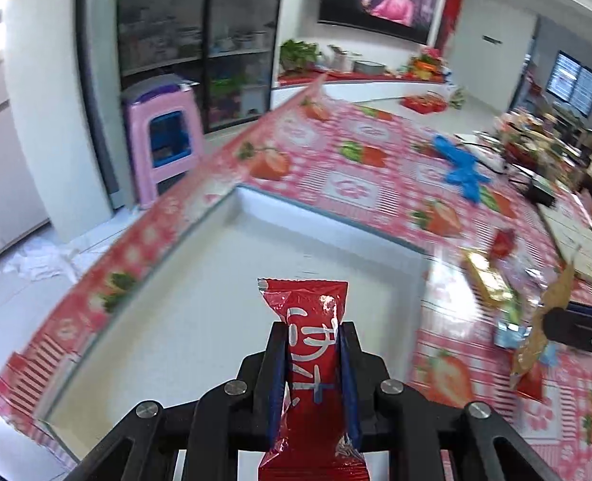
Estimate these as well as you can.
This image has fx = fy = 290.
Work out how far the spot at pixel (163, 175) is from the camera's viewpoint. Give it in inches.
43.5 inches.

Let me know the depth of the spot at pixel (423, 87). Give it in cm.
271.8 centimeters.

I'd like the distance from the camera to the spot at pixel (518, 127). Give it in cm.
113.4 centimeters.

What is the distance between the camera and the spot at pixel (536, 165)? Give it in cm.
100.3 centimeters.

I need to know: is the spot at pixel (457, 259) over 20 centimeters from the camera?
Yes.

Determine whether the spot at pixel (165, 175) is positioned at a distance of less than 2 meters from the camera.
Yes.

